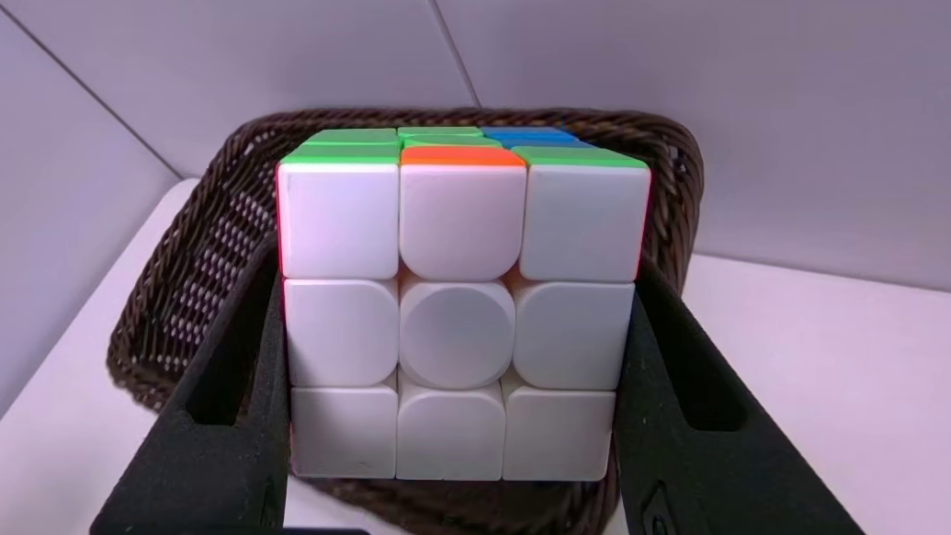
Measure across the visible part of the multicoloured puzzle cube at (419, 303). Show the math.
Physical span ≈ 5.9 cm
Opposite edges: (285, 303), (630, 303)
Span in pixels = 630 − 285 = 345 px
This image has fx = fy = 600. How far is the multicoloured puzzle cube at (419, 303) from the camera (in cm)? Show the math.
Distance = focal length × physical span ÷ span in pixels = 600 × 5.9 ÷ 345 = 10.3 cm
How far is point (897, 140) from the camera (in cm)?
22.5
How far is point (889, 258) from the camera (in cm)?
27.6
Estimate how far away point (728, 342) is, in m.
0.313
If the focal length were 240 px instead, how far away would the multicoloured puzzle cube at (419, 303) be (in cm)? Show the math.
Distance = focal length × physical span ÷ span in pixels = 240 × 5.9 ÷ 345 = 4.1 cm
